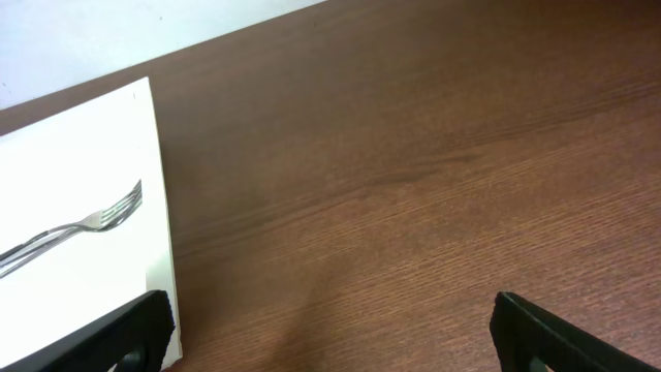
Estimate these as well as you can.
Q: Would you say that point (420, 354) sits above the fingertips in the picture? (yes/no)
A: No.
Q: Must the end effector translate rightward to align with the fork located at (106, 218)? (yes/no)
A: No.
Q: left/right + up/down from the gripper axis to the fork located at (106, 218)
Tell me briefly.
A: Shift 8.3 inches left and 3.5 inches down.
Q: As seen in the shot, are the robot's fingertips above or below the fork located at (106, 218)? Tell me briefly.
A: In the shot, the robot's fingertips are below the fork located at (106, 218).
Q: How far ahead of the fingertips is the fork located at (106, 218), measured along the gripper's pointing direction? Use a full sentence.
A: The forward distance from the fingertips along the approach axis to the fork located at (106, 218) is 7.8 inches.
